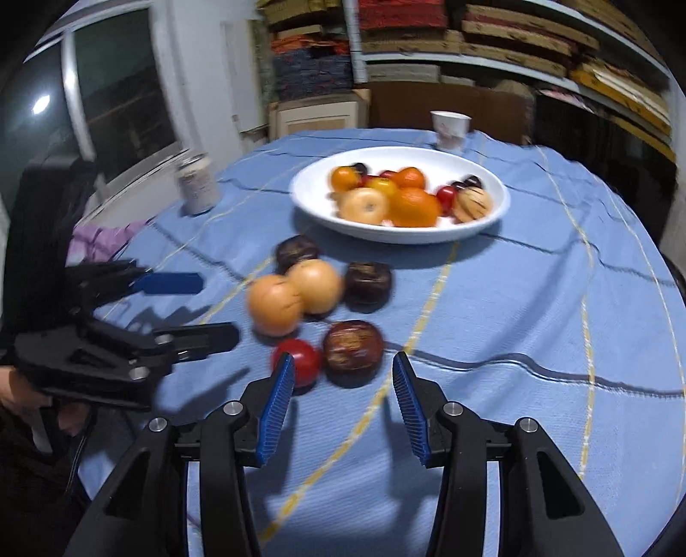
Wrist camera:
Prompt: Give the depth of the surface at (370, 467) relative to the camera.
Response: 0.114 m.

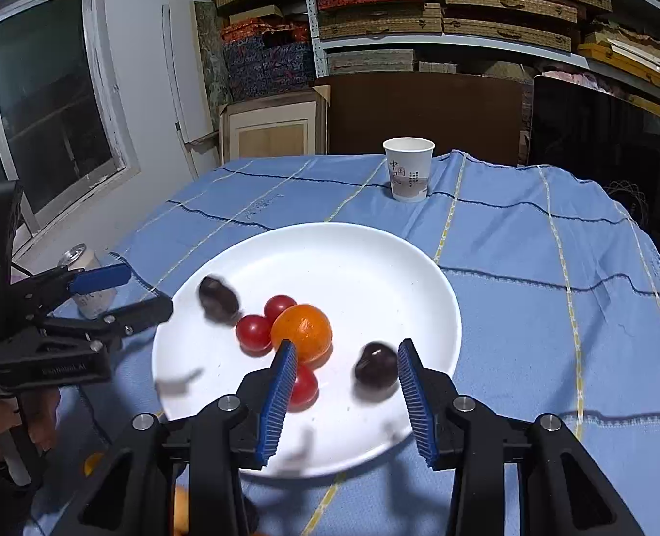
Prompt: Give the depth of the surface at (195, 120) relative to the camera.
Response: 1.337 m.

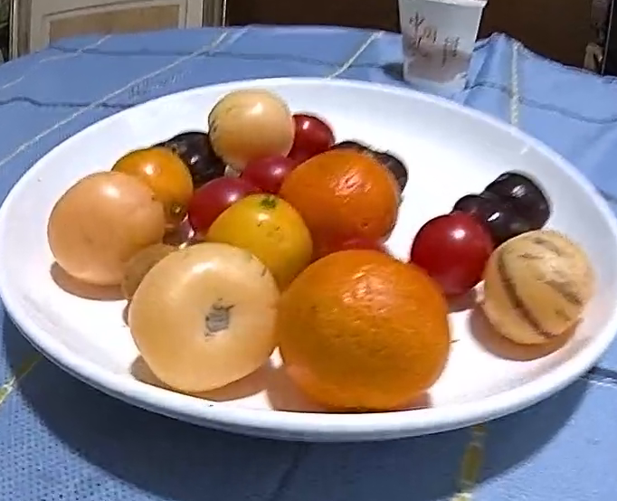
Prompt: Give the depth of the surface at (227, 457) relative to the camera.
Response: 0.154 m.

